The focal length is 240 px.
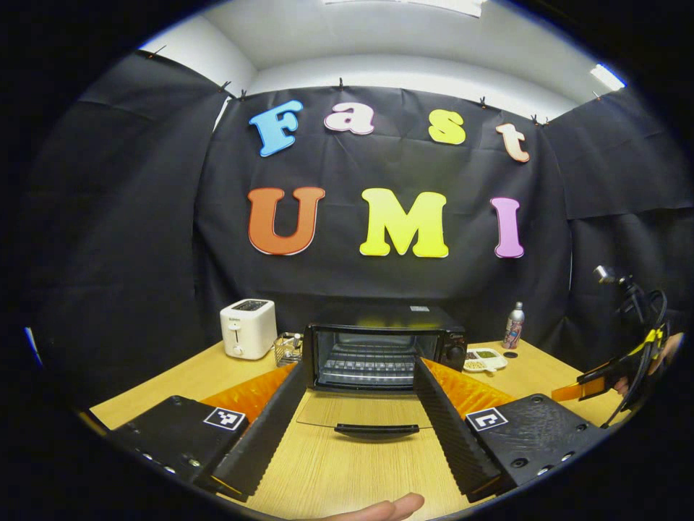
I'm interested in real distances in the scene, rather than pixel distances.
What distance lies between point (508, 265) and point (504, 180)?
0.422 m

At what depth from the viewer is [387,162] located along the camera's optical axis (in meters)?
0.847

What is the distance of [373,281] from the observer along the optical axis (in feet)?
2.574

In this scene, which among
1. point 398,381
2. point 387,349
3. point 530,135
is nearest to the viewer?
point 398,381

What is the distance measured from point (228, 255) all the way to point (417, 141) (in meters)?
0.933

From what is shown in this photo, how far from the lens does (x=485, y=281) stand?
2.491 ft

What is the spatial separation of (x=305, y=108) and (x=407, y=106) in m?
0.483

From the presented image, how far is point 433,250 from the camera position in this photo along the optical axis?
0.789 meters

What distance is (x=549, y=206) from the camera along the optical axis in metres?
0.721

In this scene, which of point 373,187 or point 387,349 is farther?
point 373,187

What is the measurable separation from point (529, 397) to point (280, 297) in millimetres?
803

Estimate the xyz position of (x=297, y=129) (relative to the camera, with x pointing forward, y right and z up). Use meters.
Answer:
(0.851, -0.230, 0.656)

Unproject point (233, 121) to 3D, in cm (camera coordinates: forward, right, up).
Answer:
(81.1, -56.1, 75.2)

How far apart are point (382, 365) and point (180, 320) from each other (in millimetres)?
732

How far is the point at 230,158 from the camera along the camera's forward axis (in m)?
0.811

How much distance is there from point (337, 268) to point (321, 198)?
0.987 ft

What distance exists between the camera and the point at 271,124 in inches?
33.62

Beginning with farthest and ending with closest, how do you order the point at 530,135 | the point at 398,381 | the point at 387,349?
the point at 530,135 > the point at 387,349 > the point at 398,381

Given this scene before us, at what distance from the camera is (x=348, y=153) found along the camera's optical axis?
33.49 inches

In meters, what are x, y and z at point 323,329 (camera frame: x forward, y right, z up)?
(0.414, -0.046, -0.146)

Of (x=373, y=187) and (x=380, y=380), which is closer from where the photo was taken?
(x=380, y=380)

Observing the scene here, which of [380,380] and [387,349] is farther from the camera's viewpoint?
[387,349]

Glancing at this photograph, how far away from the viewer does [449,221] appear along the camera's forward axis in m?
0.804
